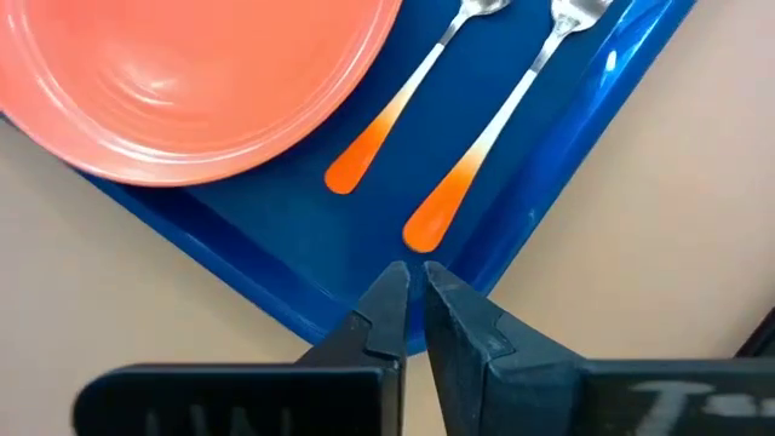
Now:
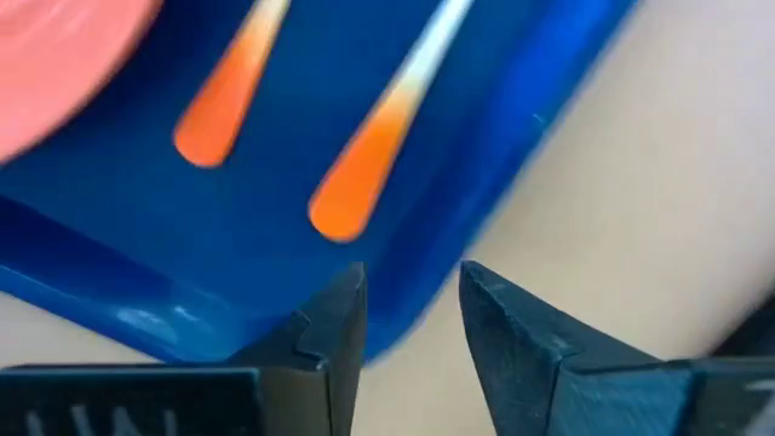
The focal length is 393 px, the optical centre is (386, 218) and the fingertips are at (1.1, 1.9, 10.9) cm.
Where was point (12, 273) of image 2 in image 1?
[213, 254]
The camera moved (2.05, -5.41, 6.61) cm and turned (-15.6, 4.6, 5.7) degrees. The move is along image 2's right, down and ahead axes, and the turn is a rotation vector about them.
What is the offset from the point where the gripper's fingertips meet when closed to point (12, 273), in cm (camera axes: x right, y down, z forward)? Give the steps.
Same point in image 1: (213, 254)
Lens distortion: small
With the camera's turn undone = (213, 254) rotated by (15.6, -4.6, -5.7) degrees = (172, 165)
Disparity in x = 172 − 12 = 160 px
Pixels from centre = 172 − 386 = -214 px
Depth = (focal length × move right − pixels from centre × move ahead) / disparity = (393 × 2.05 − (-214) × 6.61) / 160 = (805.65 − (-1414.54)) / 160 = 2220.19 / 160 = 13.9 cm
Right of the camera ≈ -13.4 cm
Down from the camera ≈ 2.0 cm
From the fingertips = (right, down, depth) − fingertips = (-13.4, 2.0, 13.9) − (1.1, 1.9, 10.9) = (-14.5, 0.1, 3.0) cm
Would the fingertips close on that exact spot? no
